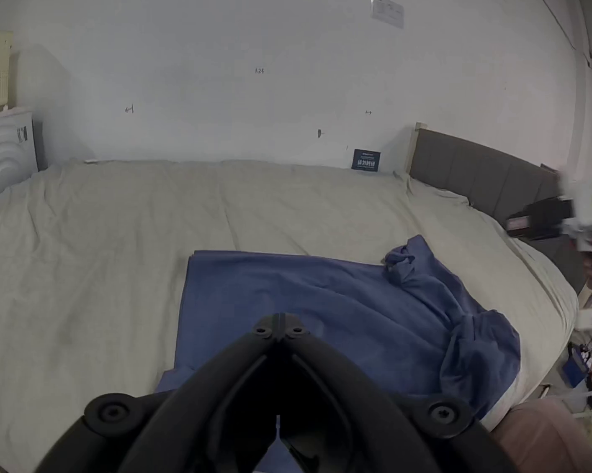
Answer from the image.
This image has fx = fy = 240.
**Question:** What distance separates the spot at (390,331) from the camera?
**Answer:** That's 33.4 centimeters.

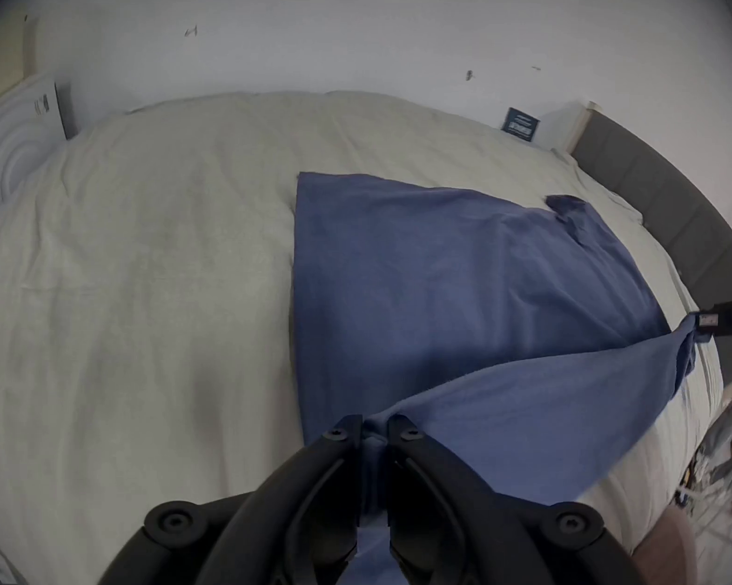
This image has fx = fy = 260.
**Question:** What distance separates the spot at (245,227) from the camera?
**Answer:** That's 22.5 centimeters.

